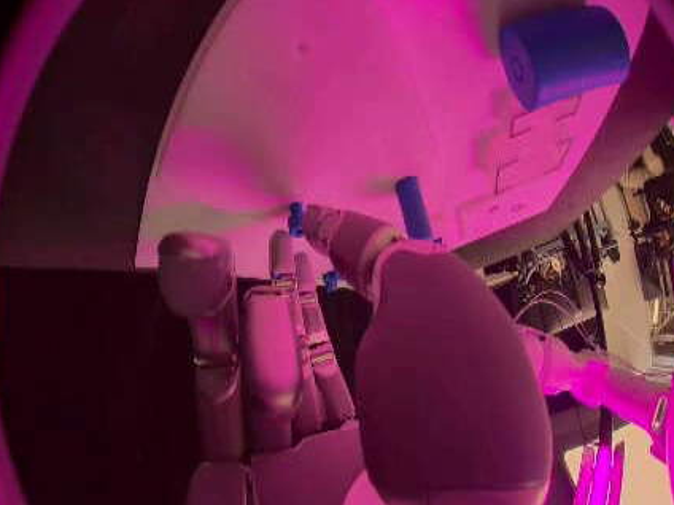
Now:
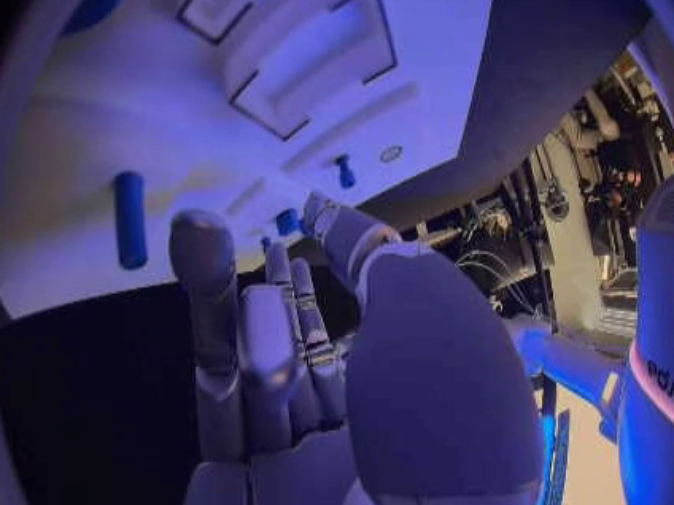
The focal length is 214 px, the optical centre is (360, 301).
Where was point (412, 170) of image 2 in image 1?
[516, 219]
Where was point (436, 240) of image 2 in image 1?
[491, 283]
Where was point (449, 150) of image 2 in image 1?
[542, 205]
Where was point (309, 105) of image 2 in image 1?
[512, 178]
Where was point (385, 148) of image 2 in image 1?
[513, 204]
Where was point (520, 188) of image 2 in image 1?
[581, 233]
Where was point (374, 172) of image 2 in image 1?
[497, 219]
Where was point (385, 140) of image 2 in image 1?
[517, 199]
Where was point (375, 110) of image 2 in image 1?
[524, 181]
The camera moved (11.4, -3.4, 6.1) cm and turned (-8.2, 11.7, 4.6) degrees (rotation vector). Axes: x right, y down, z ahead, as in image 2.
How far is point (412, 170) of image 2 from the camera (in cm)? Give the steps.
Same point in image 1: (516, 219)
Lens distortion: too large to triangulate
Depth by eye: about 24.7 cm
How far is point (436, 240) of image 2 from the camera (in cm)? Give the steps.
Same point in image 1: (491, 283)
Lens distortion: too large to triangulate
Depth by eye: about 156.6 cm
